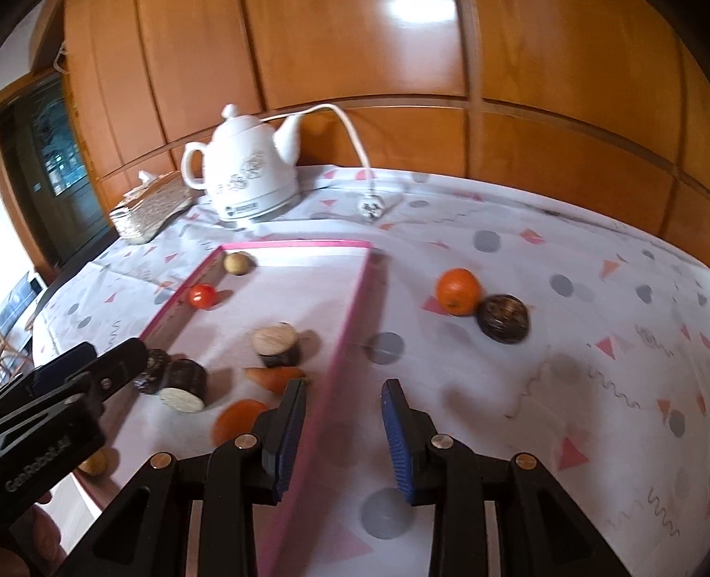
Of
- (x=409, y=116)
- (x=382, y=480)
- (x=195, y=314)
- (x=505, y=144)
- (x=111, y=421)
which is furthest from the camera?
(x=409, y=116)

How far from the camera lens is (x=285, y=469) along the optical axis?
7.1 centimetres

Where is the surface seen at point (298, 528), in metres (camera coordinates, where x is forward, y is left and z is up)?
(0.115, 0.030, -0.132)

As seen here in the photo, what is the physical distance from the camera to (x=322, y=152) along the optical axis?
484 millimetres

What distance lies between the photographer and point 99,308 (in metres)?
0.319

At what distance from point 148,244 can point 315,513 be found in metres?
0.566

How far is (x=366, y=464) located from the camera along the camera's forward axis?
145mm

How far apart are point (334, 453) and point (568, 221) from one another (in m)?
0.439

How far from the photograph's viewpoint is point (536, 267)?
0.271m

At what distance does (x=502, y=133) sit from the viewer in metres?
0.343

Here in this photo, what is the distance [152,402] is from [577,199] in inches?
23.45

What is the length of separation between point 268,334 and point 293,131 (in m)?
0.326

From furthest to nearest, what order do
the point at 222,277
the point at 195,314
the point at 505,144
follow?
the point at 505,144
the point at 222,277
the point at 195,314

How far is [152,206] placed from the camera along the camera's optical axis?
0.470 m

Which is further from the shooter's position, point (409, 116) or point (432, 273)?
point (409, 116)

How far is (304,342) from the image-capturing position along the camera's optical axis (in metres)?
0.221

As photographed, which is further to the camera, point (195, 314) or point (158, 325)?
point (195, 314)

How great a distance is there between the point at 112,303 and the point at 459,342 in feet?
1.518

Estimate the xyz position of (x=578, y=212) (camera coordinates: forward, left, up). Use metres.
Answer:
(0.334, -0.346, 0.125)

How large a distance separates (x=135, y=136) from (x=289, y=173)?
0.705m

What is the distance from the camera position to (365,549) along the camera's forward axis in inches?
4.11

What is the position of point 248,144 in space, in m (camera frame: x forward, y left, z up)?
(0.357, 0.150, 0.210)

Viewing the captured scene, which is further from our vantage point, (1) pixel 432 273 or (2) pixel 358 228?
(2) pixel 358 228
